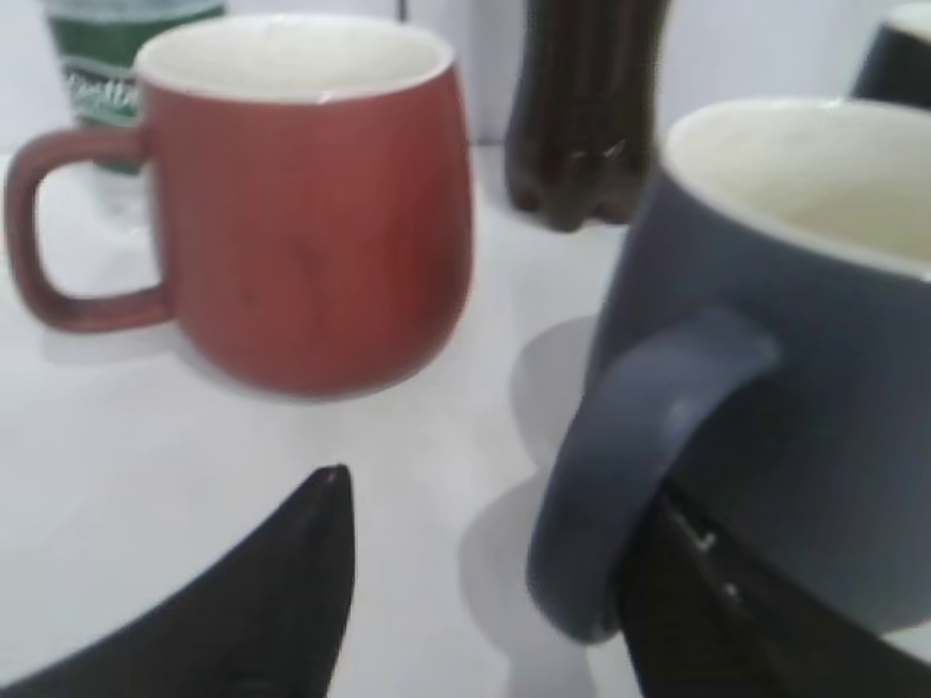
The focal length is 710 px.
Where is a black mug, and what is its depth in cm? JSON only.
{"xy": [761, 374], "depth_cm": 10.6}
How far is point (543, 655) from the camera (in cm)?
13.7
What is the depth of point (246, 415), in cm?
19.0
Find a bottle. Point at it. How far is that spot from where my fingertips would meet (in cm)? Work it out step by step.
Where the fingertips would meet: pixel (480, 512), depth ≈ 12.0 cm
Bottle: pixel (579, 131), depth ≈ 26.6 cm
Forward = object depth − fingertip depth = 26.6 − 12.0 = 14.6 cm
Right of the fingertips ≈ 4.0 cm
Down from the fingertips ≈ -10.3 cm
Total distance = √(forward² + right² + down²) = √(14.6² + 4.0² + (-10.3)²) = 18.3 cm
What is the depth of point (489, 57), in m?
0.346
